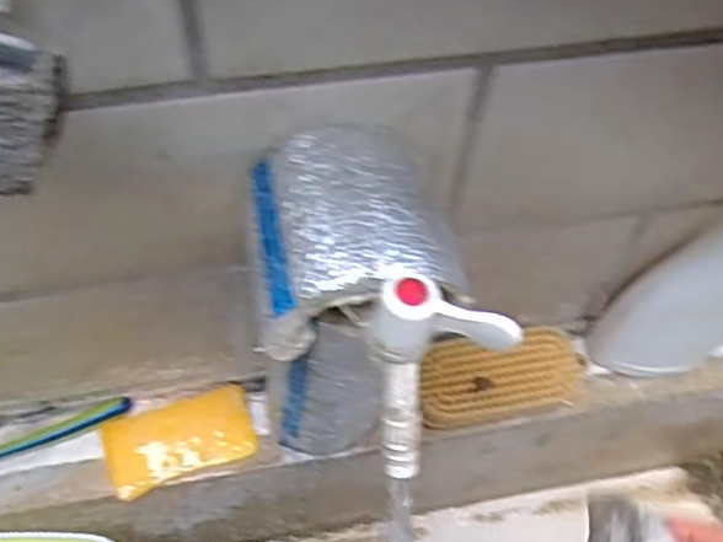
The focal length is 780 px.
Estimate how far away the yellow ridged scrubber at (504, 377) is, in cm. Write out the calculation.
Opposite edges: (420, 389), (582, 363)
Real size ≈ 11.8 cm
Size in pixels = sqrt((582 - 420)^2 + (389 - 363)^2) = 164 px
Distance = focal length * real size / size in pixels = 780 * 11.8 / 164 = 56.1 cm
